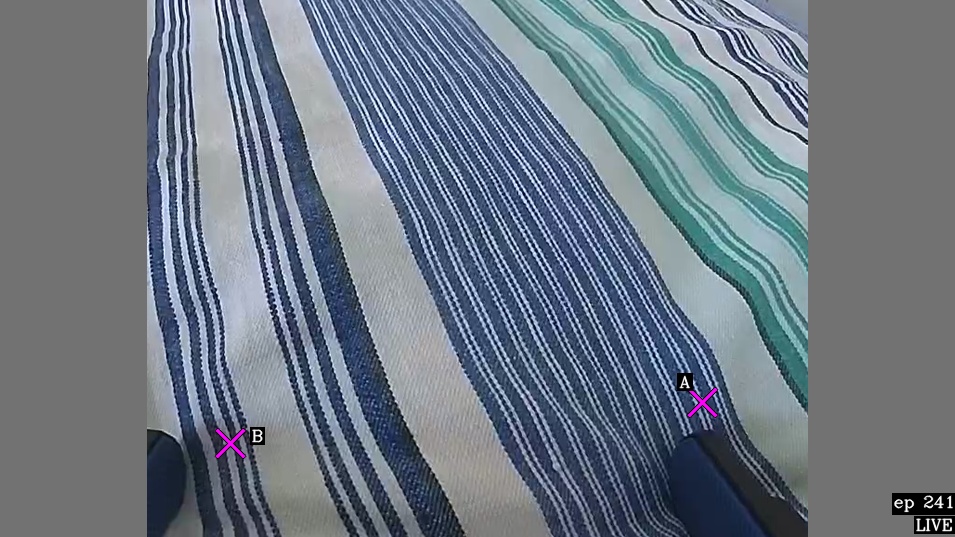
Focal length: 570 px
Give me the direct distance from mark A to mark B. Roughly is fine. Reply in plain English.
distance from mark A to mark B is roughly 90 mm
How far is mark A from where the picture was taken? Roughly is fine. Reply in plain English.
Along the camera's viewing axis, mark A is 106 mm out.
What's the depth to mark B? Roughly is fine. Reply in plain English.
The range from the camera to mark B is 94 mm.
